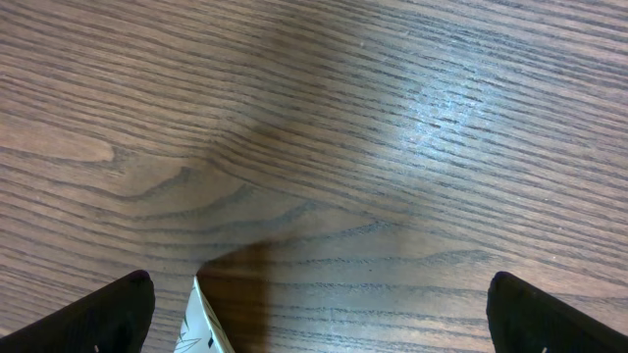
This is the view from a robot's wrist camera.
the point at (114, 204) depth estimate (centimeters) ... 16
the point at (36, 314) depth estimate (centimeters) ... 18
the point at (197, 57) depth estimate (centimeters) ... 14
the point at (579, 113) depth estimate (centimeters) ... 13
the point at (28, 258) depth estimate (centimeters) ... 17
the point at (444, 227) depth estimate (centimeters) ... 15
